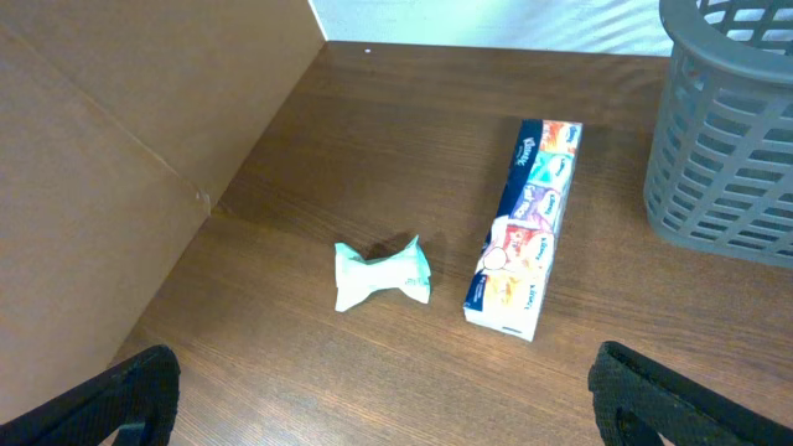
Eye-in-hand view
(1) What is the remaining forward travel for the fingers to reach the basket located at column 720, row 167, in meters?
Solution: 0.220 meters.
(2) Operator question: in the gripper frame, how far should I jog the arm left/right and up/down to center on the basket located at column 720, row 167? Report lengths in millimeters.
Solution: 245 millimeters right, then 22 millimeters down.
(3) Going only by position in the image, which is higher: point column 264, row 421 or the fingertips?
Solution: The fingertips.
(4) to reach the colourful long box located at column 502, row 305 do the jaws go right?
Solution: Yep.
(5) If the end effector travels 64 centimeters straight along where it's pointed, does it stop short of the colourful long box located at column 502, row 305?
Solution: Nope.
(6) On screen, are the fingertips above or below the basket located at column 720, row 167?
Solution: Below.
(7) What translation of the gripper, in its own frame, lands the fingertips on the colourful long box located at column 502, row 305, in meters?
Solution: 0.105 meters right, then 0.179 meters down, then 0.257 meters forward.
